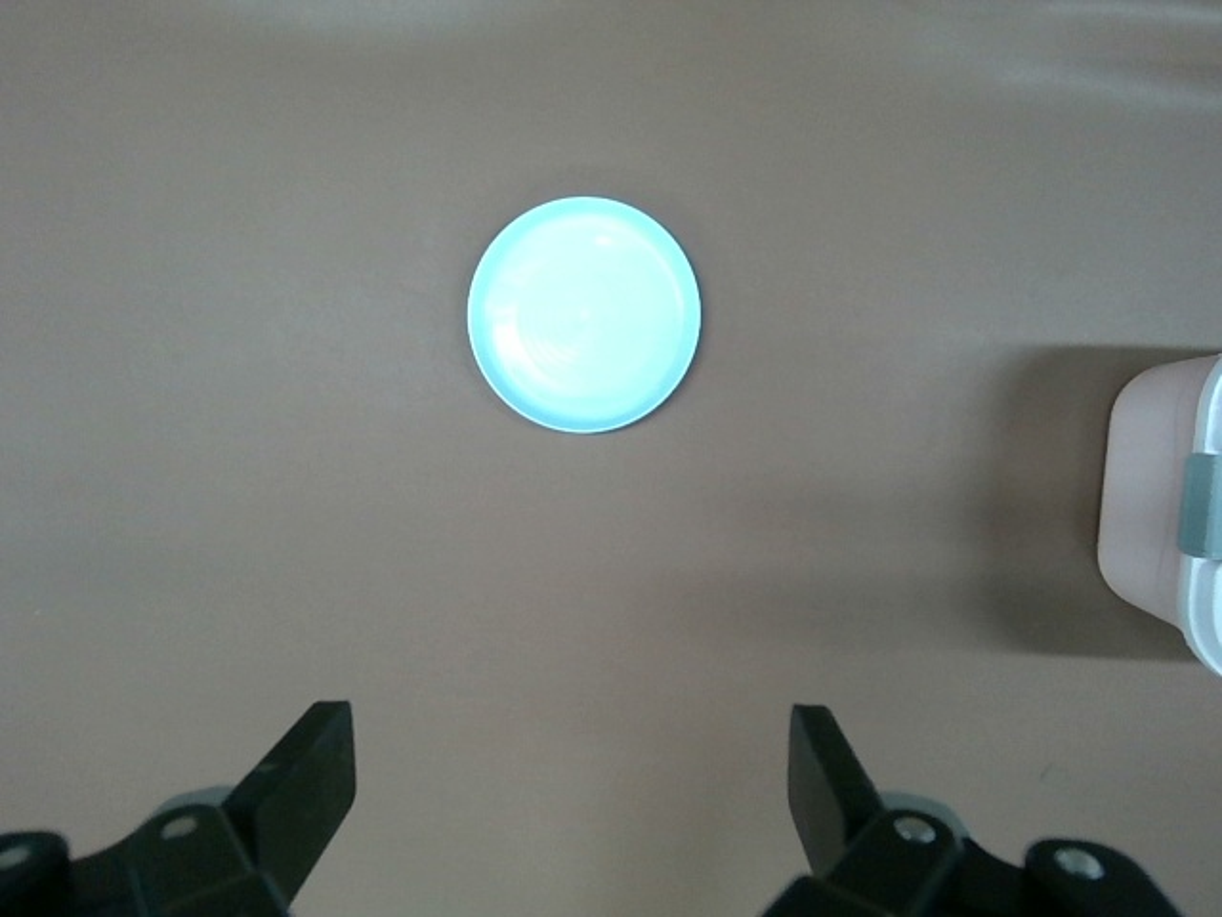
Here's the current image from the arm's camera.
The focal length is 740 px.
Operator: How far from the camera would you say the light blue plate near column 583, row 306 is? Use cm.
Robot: 59.4 centimetres.
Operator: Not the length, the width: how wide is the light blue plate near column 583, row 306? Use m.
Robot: About 0.184 metres.
